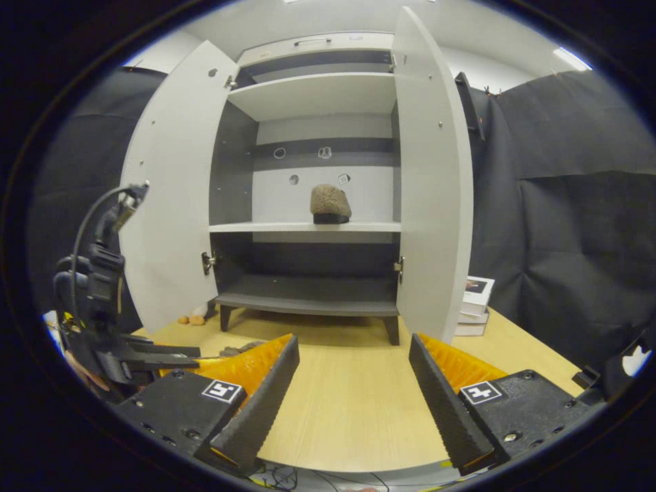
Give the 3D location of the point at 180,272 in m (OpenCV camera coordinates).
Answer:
(-0.316, 0.061, 0.385)

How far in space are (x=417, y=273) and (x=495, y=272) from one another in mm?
878

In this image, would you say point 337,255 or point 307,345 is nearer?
point 307,345

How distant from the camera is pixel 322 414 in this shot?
253 millimetres

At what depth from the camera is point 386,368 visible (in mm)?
364

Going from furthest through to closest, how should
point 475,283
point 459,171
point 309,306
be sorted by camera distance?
1. point 475,283
2. point 309,306
3. point 459,171

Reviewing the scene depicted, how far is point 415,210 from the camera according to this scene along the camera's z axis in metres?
0.319

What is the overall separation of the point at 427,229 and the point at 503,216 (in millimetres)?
891

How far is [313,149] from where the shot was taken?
26.67 inches

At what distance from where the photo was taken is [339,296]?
0.500m

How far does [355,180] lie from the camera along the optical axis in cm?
67.1

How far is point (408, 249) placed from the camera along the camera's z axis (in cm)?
35.6

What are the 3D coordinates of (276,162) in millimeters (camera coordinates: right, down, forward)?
(-188, -332, 706)

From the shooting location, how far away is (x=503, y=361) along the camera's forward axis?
1.041 feet

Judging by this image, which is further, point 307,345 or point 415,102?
point 307,345

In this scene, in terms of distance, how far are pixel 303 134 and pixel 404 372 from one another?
2.737 ft

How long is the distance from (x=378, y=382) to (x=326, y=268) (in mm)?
438

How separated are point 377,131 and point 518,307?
118.1cm

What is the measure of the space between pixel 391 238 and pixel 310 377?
494 mm

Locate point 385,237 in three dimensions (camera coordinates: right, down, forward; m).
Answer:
(0.175, -0.030, 0.655)

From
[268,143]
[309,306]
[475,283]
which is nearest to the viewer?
[309,306]

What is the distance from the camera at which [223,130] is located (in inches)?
19.13

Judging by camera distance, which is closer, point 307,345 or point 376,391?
point 376,391
